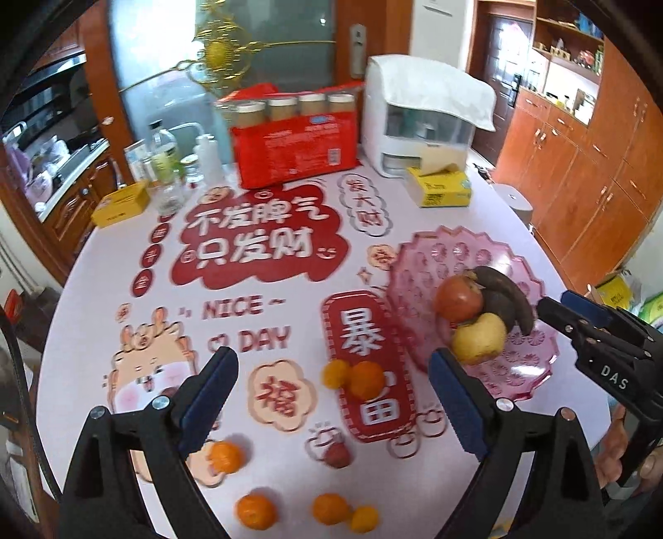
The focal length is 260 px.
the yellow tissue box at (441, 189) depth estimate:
18 inches
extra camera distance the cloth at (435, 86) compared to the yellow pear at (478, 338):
5 inches
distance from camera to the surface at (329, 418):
11 inches
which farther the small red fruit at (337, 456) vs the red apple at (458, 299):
the red apple
